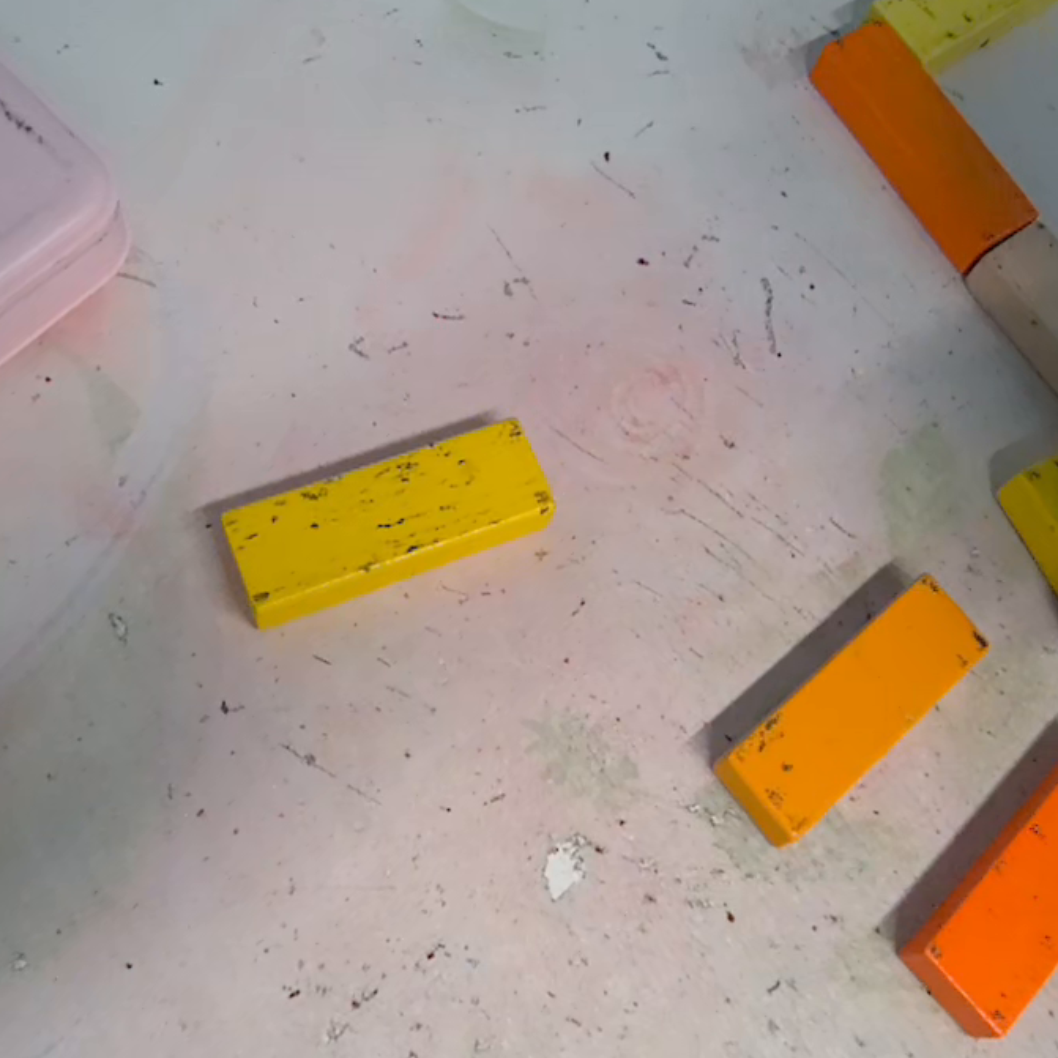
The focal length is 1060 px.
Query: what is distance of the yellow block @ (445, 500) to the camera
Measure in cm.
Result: 30 cm
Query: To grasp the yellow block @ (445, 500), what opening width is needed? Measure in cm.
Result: 3 cm
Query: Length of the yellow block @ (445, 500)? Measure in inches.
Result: 3 in
